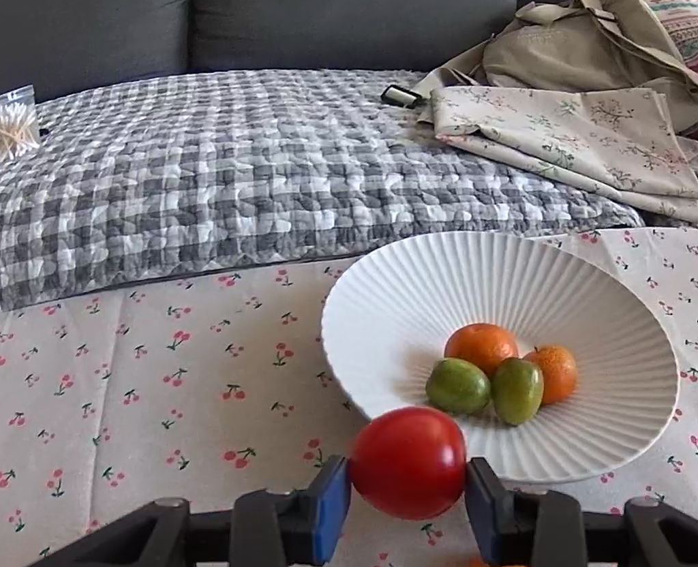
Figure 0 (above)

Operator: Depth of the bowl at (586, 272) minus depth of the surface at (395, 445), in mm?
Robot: 197 mm.
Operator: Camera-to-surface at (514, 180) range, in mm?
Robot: 446 mm.
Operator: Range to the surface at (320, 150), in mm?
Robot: 452 mm.
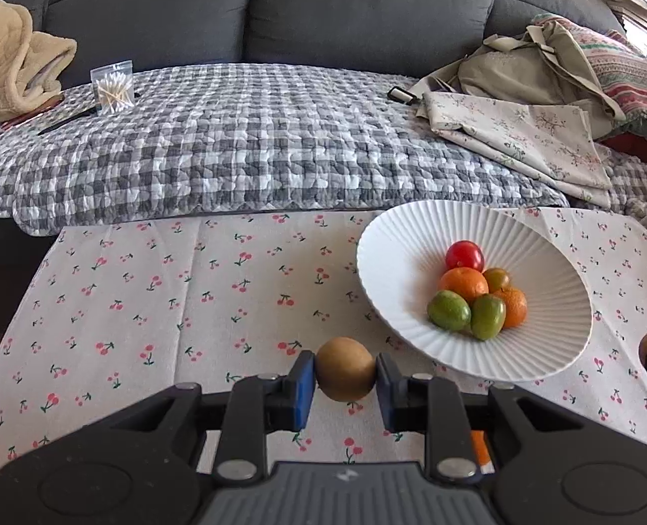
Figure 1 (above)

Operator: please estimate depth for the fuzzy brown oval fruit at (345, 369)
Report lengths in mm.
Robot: 137 mm.
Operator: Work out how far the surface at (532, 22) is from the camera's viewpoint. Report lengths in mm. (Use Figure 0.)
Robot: 709 mm.
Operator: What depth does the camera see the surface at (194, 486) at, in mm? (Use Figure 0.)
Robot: 242 mm.
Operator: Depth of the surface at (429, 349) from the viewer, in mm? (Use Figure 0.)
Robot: 309 mm.
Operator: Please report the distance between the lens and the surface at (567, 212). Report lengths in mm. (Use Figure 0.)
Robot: 434 mm.
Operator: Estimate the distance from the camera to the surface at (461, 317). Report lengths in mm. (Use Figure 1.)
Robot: 262 mm.
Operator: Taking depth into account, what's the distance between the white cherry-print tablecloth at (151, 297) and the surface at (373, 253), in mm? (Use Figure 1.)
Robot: 198 mm.
